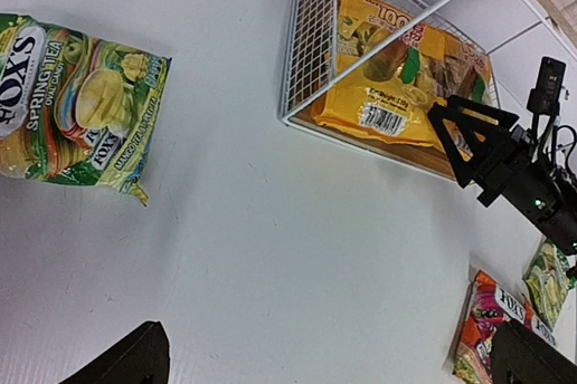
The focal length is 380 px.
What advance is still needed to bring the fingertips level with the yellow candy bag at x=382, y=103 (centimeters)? 27.3 centimeters.
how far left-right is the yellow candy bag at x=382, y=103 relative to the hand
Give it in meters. 0.047 meters to the right.
